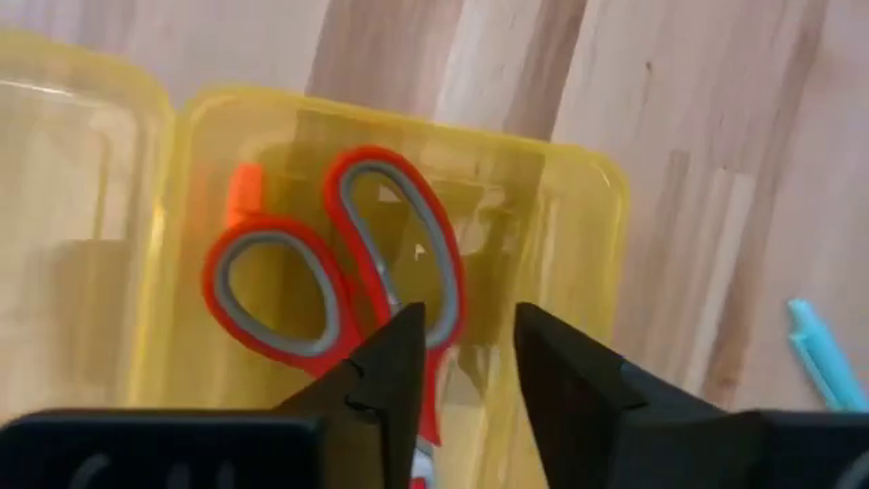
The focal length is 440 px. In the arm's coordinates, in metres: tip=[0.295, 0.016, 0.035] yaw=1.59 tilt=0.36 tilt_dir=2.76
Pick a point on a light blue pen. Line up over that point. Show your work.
Light blue pen: pixel (824, 361)
Where the gripper would land: (453, 305)
Offset right in the image ≈ 0.162 m
Offset up in the image ≈ -0.030 m
Image right, in the arm's axes = (cos(yaw), sin(yaw)) = (cos(1.59), sin(1.59)) = (-0.019, 1.000)
Image up, in the arm's axes = (-sin(yaw), cos(yaw)) = (-1.000, -0.019)
Move = offset right × image right + offset up × image up = 0.162 × (-0.019, 1.000) + (-0.030) × (-1.000, -0.019) = (0.027, 0.163) m
Target = tip + move = (0.295, 0.016) + (0.027, 0.163) = (0.322, 0.179) m
Length of the move = √(0.027² + 0.163²) = 0.165 m
Lined up before the move (within 0.02 m)? 0.165 ≥ 0.02, so no
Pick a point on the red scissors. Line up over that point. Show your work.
Red scissors: pixel (261, 228)
Where the gripper would land: (453, 305)
Offset right in the image ≈ -0.060 m
Offset up in the image ≈ 0.025 m
Image right, in the arm's axes = (cos(yaw), sin(yaw)) = (cos(1.59), sin(1.59)) = (-0.019, 1.000)
Image up, in the arm's axes = (-sin(yaw), cos(yaw)) = (-1.000, -0.019)
Move = offset right × image right + offset up × image up = -0.060 × (-0.019, 1.000) + 0.025 × (-1.000, -0.019) = (-0.024, -0.060) m
Target = tip + move = (0.295, 0.016) + (-0.024, -0.060) = (0.271, -0.044) m
Length of the move = √((-0.024)² + (-0.060)²) = 0.065 m
Lined up before the move (within 0.02 m)? 0.065 ≥ 0.02, so no
